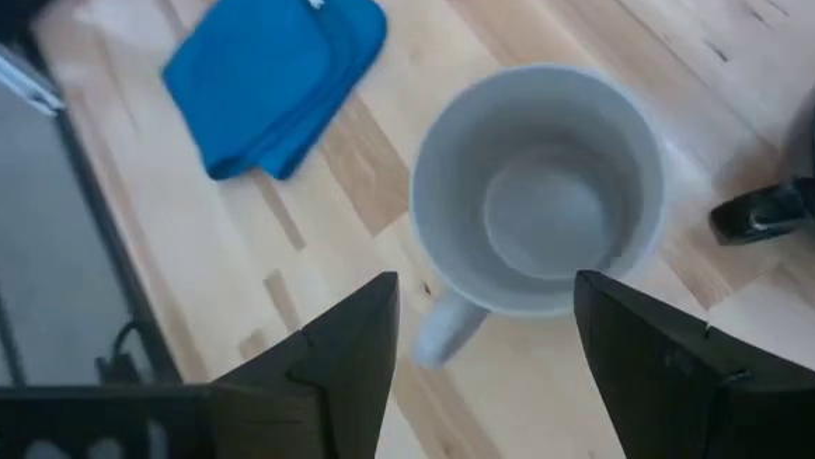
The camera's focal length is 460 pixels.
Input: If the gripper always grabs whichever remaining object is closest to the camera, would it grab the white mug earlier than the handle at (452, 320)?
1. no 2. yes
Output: 1. no
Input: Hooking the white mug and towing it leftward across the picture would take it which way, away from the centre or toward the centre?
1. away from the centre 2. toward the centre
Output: 2. toward the centre
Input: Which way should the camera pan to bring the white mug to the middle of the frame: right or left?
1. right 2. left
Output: 1. right
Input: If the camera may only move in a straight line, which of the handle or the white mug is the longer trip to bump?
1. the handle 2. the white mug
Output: 2. the white mug
